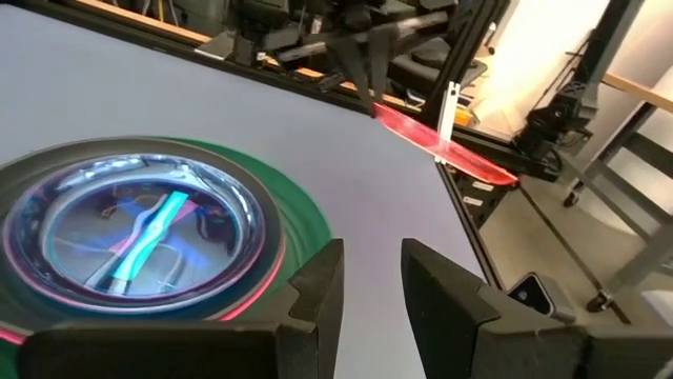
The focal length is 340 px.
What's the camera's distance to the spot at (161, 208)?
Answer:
Roughly 26.4 cm.
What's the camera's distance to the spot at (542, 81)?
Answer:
Roughly 311.6 cm.
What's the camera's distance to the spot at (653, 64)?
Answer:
Roughly 223.6 cm.
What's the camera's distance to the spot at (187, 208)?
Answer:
Roughly 27.3 cm.
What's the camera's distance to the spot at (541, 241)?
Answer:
Roughly 205.9 cm.
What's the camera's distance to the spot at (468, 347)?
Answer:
Roughly 6.2 cm.
